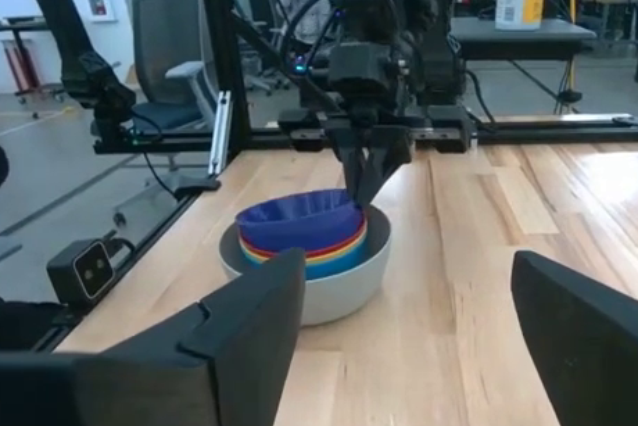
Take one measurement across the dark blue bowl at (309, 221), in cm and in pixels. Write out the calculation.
Actual span ≈ 10.4 cm
Opposite edges: (241, 233), (361, 212)
Span in pixels = sqrt((361 - 241)^2 + (233 - 212)^2) = 122 px
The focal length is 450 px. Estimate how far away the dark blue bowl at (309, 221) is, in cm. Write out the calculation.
Distance from the camera = focal length * actual span / span in pixels = 450 * 10.4 / 122 = 38.4 cm
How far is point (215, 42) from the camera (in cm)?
74.1
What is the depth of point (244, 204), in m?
0.61
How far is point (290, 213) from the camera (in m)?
0.44
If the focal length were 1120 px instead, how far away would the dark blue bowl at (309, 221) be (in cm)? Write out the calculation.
Distance from the camera = focal length * actual span / span in pixels = 1120 * 10.4 / 122 = 95.5 cm
